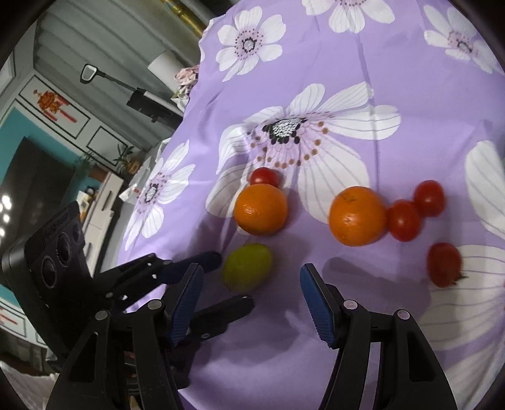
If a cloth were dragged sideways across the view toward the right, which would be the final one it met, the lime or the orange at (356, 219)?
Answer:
The orange
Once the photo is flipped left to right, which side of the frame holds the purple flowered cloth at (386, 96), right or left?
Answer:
Left
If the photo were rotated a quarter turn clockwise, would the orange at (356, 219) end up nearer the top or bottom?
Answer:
Bottom
